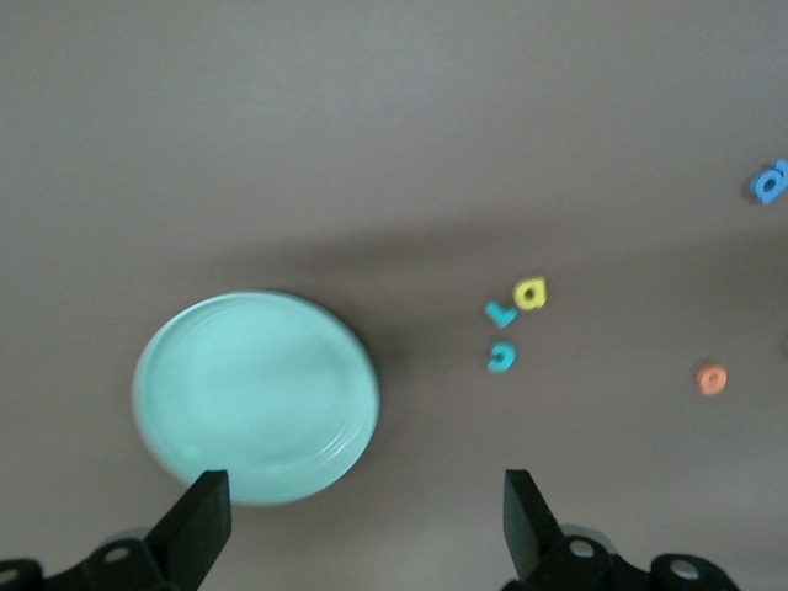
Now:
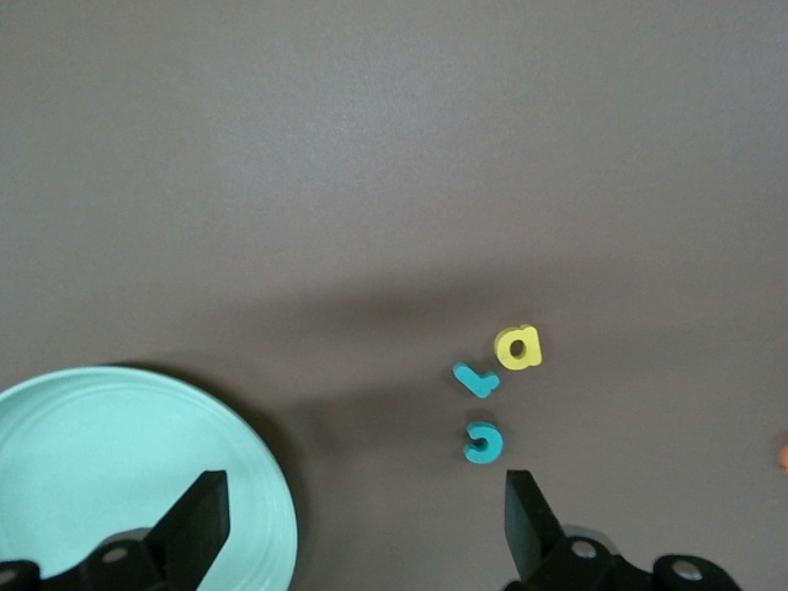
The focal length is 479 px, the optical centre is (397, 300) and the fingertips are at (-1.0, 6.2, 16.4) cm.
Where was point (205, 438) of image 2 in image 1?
[316, 345]
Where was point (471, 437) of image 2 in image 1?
[492, 353]
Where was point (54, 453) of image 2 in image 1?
[209, 352]
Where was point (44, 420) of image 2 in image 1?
[204, 328]
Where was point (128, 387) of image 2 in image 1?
[266, 306]
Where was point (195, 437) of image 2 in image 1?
[308, 344]
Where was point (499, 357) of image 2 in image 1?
[516, 300]
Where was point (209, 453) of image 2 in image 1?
[318, 355]
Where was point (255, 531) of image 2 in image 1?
[344, 409]
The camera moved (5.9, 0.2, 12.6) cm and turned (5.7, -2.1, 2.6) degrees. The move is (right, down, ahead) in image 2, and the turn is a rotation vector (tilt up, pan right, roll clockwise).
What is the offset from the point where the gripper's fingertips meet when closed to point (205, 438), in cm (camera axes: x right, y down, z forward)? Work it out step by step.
Same point in image 1: (316, 345)
Lens distortion: small
With the camera's turn undone = (316, 345) rotated by (-5.7, 2.1, -2.6) degrees = (336, 397)
Parallax in x = 336 - 205 = 131 px
Pixels from centre = 336 - 397 = -61 px
Depth = (focal length * move right - pixels from centre * move ahead) / parallax = (479 * 5.9 - (-61) * 12.6) / 131 = (2826.1 - (-768.6)) / 131 = 3594.7 / 131 = 27.4 cm
Right of the camera ~ -11.2 cm
Down from the camera ~ 8.0 cm
From the fingertips = (right, down, depth) - fingertips = (-11.2, 8.0, 27.4) - (-1.0, 6.2, 16.4) = (-10.2, 1.8, 11.0) cm
Would closing now pinch that exact spot? no
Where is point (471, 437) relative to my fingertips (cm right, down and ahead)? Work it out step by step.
Same point in image 1: (492, 353)
Lens distortion: small
With the camera's turn undone = (492, 353) rotated by (-5.7, 2.1, -2.6) degrees = (516, 398)
Parallax in x = 516 - 471 = 45 px
Pixels from centre = 516 - 397 = 119 px
Depth = (focal length * move right - pixels from centre * move ahead) / parallax = (479 * 5.9 - 119 * 12.6) / 45 = (2826.1 - 1499.4) / 45 = 1326.7 / 45 = 29.5 cm
Right of the camera = (x - centre x) * depth / focal length = (471 - 397) * 29.5 / 479 = 4.6 cm
Down from the camera = (y - centre y) * depth / focal length = (437 - 300) * 29.5 / 479 = 8.4 cm
From the fingertips = (right, down, depth) - fingertips = (4.6, 8.4, 29.5) - (-1.0, 6.2, 16.4) = (5.6, 2.2, 13.1) cm
Would closing now pinch that exact spot? no
